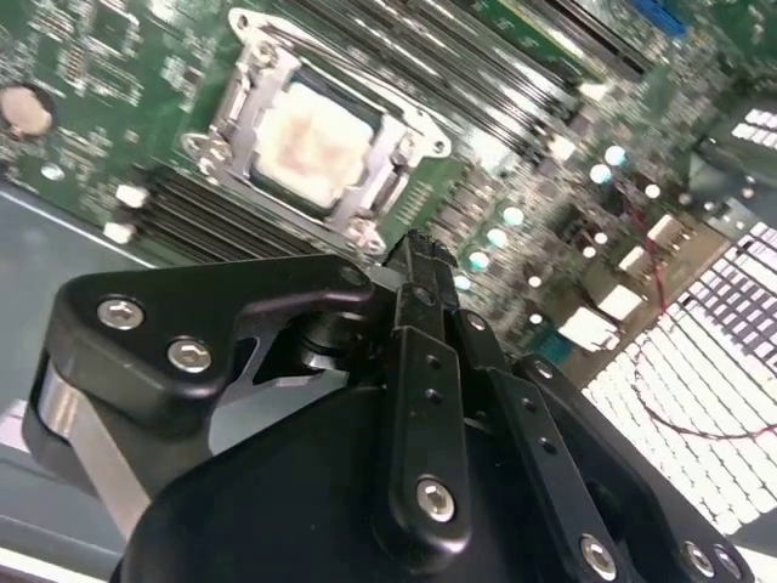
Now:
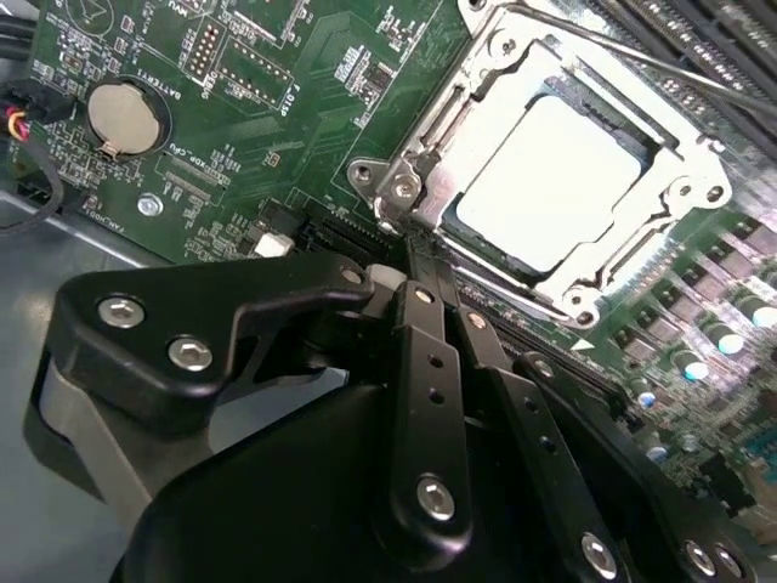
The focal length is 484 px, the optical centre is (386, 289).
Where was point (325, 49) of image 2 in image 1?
[154, 59]
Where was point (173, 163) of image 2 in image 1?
[64, 141]
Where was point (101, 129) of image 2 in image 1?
[10, 118]
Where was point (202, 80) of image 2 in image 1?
[76, 84]
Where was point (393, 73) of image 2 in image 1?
[200, 73]
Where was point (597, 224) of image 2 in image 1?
[354, 172]
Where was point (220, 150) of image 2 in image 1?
[95, 131]
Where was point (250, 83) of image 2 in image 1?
[108, 84]
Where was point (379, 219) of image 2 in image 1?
[208, 175]
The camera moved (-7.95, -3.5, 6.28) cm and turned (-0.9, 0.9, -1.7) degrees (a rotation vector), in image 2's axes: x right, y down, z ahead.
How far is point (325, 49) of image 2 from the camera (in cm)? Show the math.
Match in image 1: (154, 59)
Lens distortion: small
With the camera's turn undone = (154, 59) rotated by (0.9, -0.9, 1.7) degrees = (150, 41)
Parallax in x = 150 - 325 = -175 px
Pixels from centre = 150 - 386 = -236 px
Depth = (focal length * move right - pixels from centre * move ahead) / parallax = (484 * (-7.95) - (-236) * 6.28) / (-175) = (-3847.8 - (-1482.08)) / (-175) = -2365.72 / (-175) = 13.5 cm
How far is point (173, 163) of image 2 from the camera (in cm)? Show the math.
Match in image 1: (64, 141)
Lens distortion: small
With the camera's turn undone = (64, 141) rotated by (0.9, -0.9, 1.7) degrees = (56, 121)
Parallax in x = 56 - 173 = -117 px
Pixels from centre = 56 - 386 = -330 px
Depth = (focal length * move right - pixels from centre * move ahead) / parallax = (484 * (-7.95) - (-330) * 6.28) / (-117) = (-3847.8 - (-2072.4)) / (-117) = -1775.4 / (-117) = 15.2 cm
